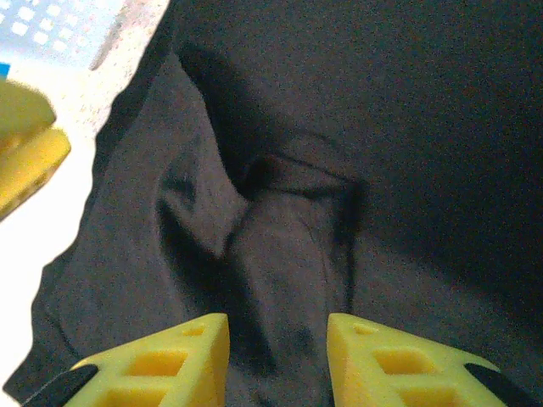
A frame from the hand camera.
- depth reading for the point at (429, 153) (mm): 138
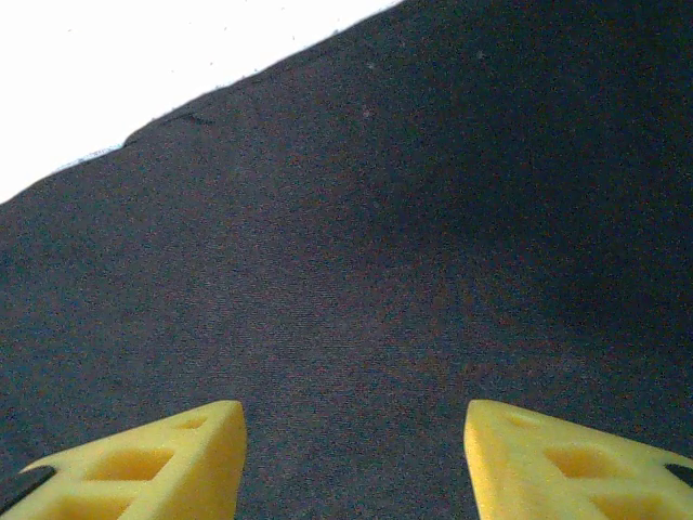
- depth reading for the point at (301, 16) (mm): 154
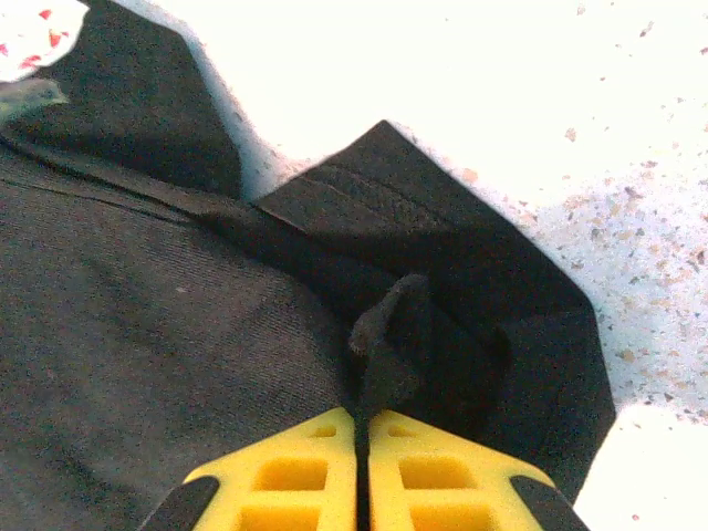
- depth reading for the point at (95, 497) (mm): 129
